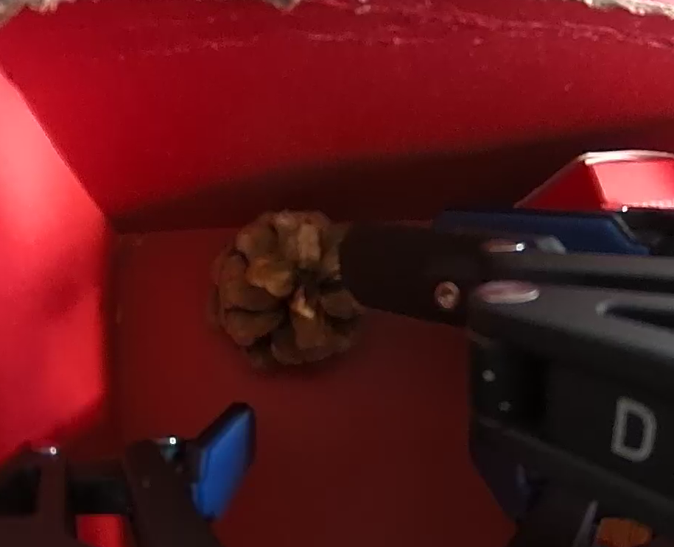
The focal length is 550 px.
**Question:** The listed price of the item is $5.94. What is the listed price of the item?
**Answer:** The listed price of the item is $5.94.

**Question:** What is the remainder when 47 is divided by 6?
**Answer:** The remainder when 47 is divided by 6 is 5.

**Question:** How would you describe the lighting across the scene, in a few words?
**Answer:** Uneven, with bright and shadowed areas.

**Question:** What is the distance between the camera and the brown pine cone near (287,297)? Measure in centimetres. Digits only.
**Answer:** 17.0

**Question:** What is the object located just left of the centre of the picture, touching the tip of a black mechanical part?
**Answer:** It is a brown pine cone.

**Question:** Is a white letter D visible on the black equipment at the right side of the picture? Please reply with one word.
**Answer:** Yes

